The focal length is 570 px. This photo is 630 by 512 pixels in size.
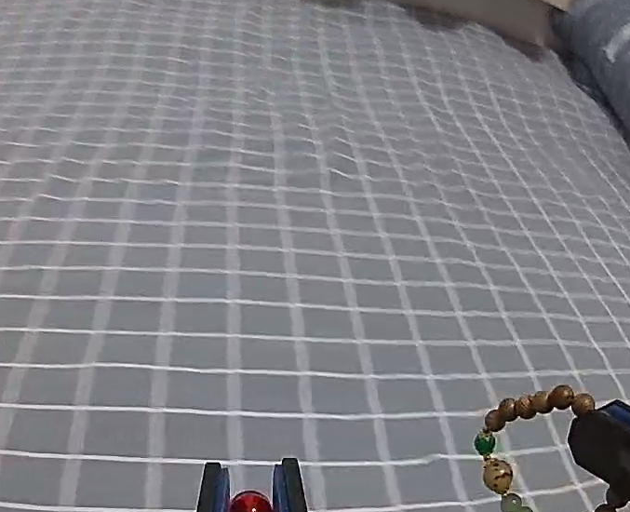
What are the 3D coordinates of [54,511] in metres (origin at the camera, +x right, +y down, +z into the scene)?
(-0.145, 0.141, 0.274)

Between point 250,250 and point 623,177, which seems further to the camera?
point 623,177

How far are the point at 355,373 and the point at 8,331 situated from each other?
0.847ft

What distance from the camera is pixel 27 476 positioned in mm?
286

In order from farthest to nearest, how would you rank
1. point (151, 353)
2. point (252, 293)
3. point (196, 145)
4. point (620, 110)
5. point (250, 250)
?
point (620, 110) > point (196, 145) > point (250, 250) > point (252, 293) > point (151, 353)

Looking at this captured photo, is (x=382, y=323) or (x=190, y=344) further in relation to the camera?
(x=382, y=323)

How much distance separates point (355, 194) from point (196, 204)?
17.7 cm

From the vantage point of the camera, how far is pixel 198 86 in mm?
776

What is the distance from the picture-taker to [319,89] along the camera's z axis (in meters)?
0.84

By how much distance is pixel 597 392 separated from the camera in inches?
17.76

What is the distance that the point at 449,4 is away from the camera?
1.13 meters

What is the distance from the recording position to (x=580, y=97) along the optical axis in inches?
41.45

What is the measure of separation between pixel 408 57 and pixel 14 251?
29.71 inches

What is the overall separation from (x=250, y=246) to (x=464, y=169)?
0.36m

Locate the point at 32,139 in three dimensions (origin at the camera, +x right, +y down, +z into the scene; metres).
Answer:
(-0.322, -0.146, 0.602)

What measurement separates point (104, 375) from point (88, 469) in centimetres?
7.5

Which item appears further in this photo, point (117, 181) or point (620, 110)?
point (620, 110)

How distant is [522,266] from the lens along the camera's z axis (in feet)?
1.94

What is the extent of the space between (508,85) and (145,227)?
0.77 metres

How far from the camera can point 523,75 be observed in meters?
1.04

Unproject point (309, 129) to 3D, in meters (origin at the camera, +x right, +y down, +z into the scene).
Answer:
(-0.005, -0.163, 0.730)

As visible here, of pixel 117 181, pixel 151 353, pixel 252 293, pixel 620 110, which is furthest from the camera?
pixel 620 110

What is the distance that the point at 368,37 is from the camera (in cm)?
99.0
